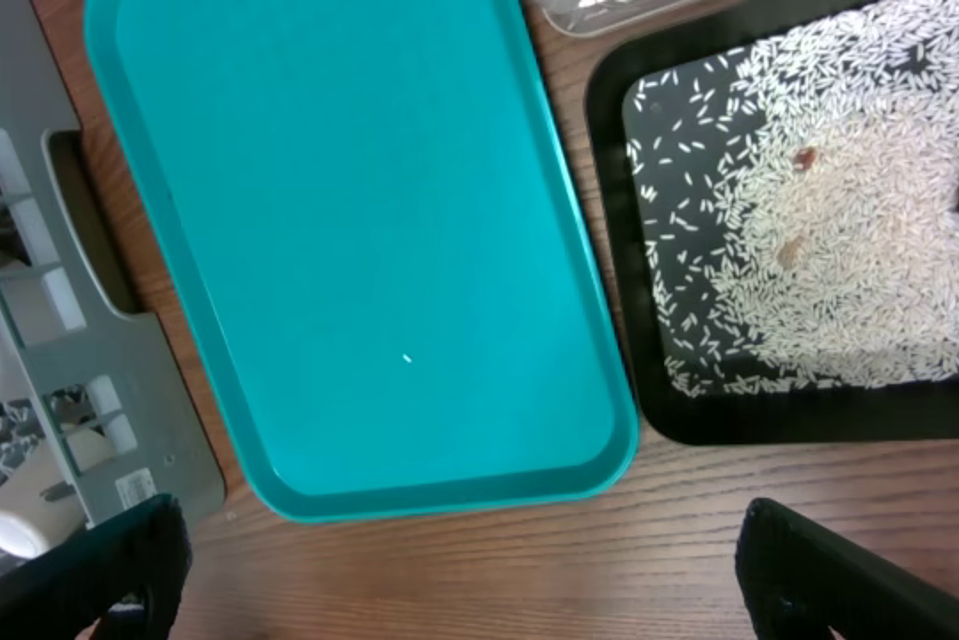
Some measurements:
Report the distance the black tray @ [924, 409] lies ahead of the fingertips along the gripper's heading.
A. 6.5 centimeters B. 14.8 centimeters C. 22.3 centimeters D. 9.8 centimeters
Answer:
B
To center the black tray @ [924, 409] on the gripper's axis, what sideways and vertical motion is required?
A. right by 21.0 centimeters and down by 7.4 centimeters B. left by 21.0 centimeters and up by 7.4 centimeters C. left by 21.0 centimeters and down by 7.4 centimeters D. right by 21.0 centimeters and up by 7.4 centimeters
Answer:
A
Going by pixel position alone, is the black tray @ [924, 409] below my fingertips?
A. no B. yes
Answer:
A
